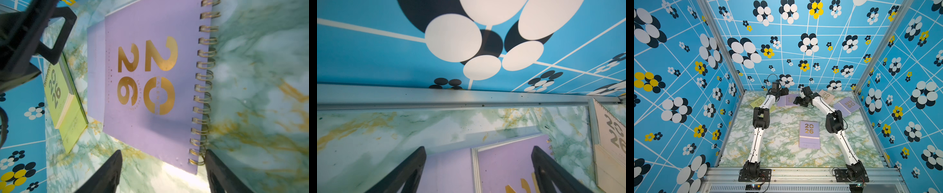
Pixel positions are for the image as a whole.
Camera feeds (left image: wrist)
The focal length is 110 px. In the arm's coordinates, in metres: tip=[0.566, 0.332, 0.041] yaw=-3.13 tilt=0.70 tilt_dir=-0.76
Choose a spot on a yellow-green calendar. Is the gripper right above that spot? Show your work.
Yellow-green calendar: pixel (62, 97)
Spot straight below the gripper: (171, 146)
Gap right in the image ≈ -0.289 m
Gap up in the image ≈ 0.044 m
Image right, in the arm's axes = (cos(yaw), sin(yaw)) = (cos(-3.13), sin(-3.13)) = (-1.000, -0.012)
Image up, in the arm's axes = (-sin(yaw), cos(yaw)) = (0.012, -1.000)
Move = gap right × image right + gap up × image up = -0.289 × (-1.000, -0.012) + 0.044 × (0.012, -1.000) = (0.290, -0.041) m
New position = tip + move = (0.566, 0.332) + (0.290, -0.041) = (0.856, 0.291) m
Length of the move = √(0.290² + (-0.041)²) = 0.293 m
Lined up (within 0.02 m)? 0.293 ≥ 0.02, so no
